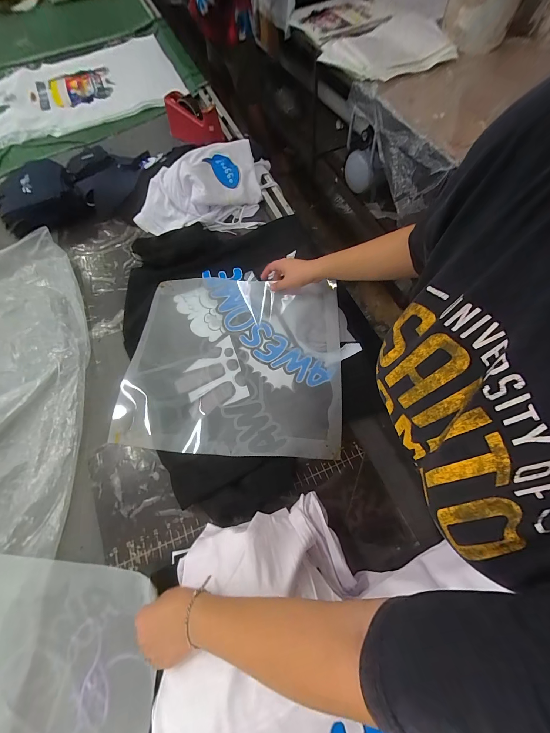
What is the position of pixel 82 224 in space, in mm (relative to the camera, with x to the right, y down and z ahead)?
(-547, -404, 829)

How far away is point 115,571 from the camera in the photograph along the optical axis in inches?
20.17

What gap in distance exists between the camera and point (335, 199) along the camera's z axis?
203.6 centimetres

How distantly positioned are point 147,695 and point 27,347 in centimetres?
73.3

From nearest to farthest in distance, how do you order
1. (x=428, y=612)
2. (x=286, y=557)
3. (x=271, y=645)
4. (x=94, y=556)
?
(x=428, y=612) → (x=271, y=645) → (x=286, y=557) → (x=94, y=556)

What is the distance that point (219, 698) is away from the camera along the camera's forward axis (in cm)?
34.9

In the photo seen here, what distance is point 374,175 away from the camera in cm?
191.9

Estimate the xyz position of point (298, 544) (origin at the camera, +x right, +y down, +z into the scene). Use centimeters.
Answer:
(3.6, 27.3, 44.7)

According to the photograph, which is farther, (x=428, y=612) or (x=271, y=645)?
(x=271, y=645)

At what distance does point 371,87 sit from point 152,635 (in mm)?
1872

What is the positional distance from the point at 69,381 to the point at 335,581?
65.2cm

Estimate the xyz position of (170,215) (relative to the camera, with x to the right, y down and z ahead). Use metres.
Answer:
(-0.291, -0.424, 0.814)

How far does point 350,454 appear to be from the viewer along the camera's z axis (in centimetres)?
56.3

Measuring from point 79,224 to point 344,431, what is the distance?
2.980ft

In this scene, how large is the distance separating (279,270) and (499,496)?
1.792 feet

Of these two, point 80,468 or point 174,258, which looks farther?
point 174,258

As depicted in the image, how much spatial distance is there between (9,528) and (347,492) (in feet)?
2.065

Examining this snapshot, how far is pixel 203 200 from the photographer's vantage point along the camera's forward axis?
0.775 meters

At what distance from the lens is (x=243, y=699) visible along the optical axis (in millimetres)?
347

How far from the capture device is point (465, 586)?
41.6 centimetres

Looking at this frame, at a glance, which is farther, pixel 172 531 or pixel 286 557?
pixel 172 531

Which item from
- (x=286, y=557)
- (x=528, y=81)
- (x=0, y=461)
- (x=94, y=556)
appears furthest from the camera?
(x=528, y=81)

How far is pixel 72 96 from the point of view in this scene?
1046mm
